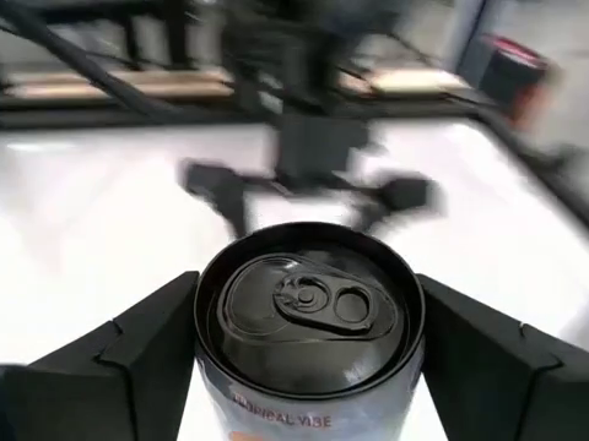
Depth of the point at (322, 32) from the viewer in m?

About 0.239 m.

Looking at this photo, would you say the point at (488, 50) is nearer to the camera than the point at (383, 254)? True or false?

False.

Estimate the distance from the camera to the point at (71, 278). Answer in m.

About 0.366 m.

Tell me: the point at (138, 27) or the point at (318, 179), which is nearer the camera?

The point at (318, 179).

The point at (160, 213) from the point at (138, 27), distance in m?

About 0.743 m.

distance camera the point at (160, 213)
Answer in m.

About 0.444 m.

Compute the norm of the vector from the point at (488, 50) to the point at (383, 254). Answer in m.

About 2.272 m.

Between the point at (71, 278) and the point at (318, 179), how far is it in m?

About 0.266 m.

